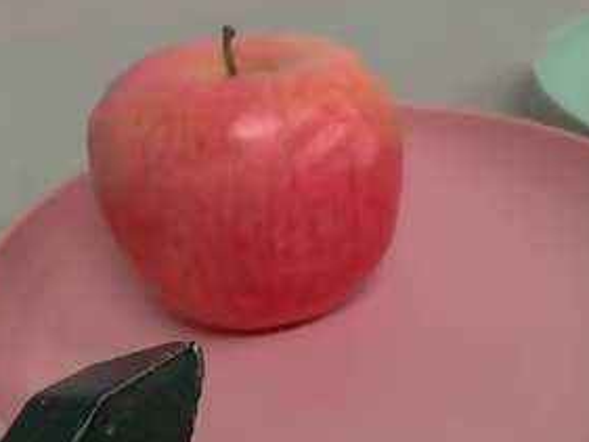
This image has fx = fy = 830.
depth from camera for the surface at (x=508, y=239)
23.6 cm

How far does the camera sit from the surface at (x=560, y=294)?
21.3 cm

Is the surface at (x=483, y=283) more remote from the camera than the surface at (x=244, y=112)?
yep

Along the viewing direction, how far away is the surface at (x=147, y=229)?
19.4 cm

Is the surface at (x=537, y=440) nearer than 10 cm to the camera or not?
nope

Estimate the real-world distance between the surface at (x=537, y=440) and the surface at (x=244, y=112).
9.6 cm

Let me know whether the surface at (x=344, y=74) is farther from the camera than 14 cm.
yep

